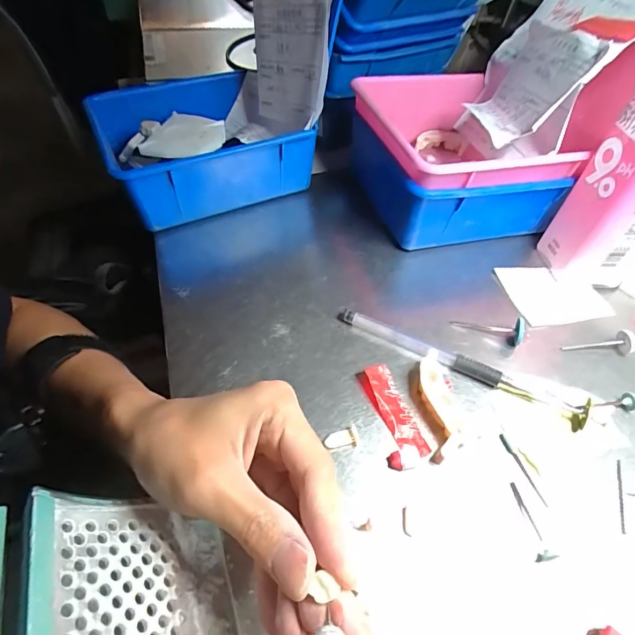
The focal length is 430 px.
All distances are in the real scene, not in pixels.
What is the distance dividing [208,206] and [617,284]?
35.1 centimetres

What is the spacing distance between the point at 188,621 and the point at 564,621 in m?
0.174

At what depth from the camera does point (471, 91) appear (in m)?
0.418

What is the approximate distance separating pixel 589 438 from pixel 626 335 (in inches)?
3.66

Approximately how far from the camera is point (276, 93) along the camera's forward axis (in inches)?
15.68

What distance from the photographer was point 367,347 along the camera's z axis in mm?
300

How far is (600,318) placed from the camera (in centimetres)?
33.5

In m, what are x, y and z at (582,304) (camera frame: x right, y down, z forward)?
(0.212, -0.010, 0.344)

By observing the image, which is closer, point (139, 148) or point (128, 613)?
point (128, 613)

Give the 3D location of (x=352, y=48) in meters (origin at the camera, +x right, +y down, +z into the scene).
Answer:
(0.032, -0.246, 0.393)

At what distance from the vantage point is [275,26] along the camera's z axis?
1.214ft

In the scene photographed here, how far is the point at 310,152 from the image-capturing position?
0.383 metres

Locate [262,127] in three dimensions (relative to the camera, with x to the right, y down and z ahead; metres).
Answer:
(-0.055, -0.191, 0.434)

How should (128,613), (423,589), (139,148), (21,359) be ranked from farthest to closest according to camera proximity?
1. (139,148)
2. (21,359)
3. (423,589)
4. (128,613)

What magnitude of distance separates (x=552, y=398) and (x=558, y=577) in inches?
4.18

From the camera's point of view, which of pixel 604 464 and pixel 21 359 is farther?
pixel 21 359

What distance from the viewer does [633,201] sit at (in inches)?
11.59

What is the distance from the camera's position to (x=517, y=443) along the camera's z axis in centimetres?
25.6

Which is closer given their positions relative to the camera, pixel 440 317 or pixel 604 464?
pixel 604 464

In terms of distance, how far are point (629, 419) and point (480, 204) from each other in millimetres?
179

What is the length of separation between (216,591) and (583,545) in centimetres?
18.7

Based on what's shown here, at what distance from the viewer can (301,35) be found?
0.356 m

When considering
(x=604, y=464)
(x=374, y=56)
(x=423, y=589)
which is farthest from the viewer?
(x=374, y=56)
